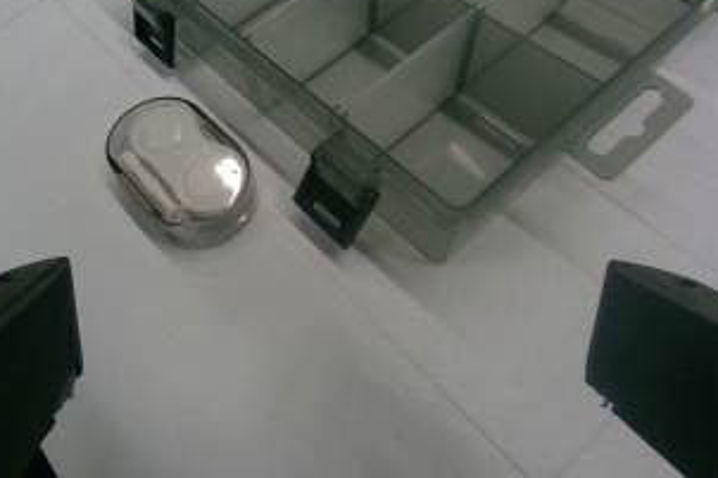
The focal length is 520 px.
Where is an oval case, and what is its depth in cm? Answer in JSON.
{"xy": [177, 172], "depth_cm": 18.6}
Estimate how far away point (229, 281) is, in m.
0.185
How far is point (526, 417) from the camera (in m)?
0.154
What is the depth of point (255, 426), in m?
0.163
